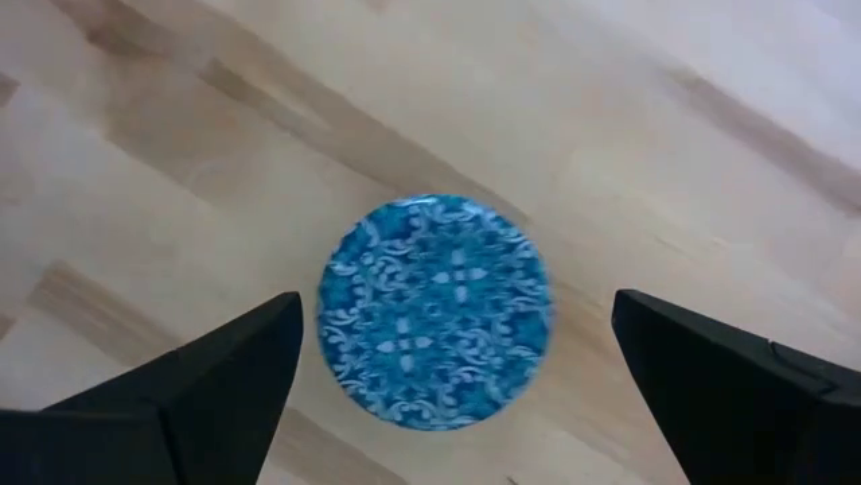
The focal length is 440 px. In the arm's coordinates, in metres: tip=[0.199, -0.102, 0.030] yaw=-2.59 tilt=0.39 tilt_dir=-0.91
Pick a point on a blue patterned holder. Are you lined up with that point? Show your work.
Blue patterned holder: pixel (435, 307)
Going straight down, the gripper lands at: (470, 316)
Gap right in the image ≈ -0.009 m
Gap up in the image ≈ 0.002 m
Image right, in the arm's axes = (cos(yaw), sin(yaw)) = (cos(-2.59), sin(-2.59)) = (-0.852, -0.524)
Image up, in the arm's axes = (-sin(yaw), cos(yaw)) = (0.524, -0.852)
Move = gap right · image right + gap up · image up = -0.009 · (-0.852, -0.524) + 0.002 · (0.524, -0.852) = (0.009, 0.003) m
Target = tip + move = (0.199, -0.102) + (0.009, 0.003) = (0.208, -0.099) m
Length of the move = √(0.009² + 0.003²) = 0.009 m
Lined up (within 0.02 m)? 0.009 < 0.02, so yes
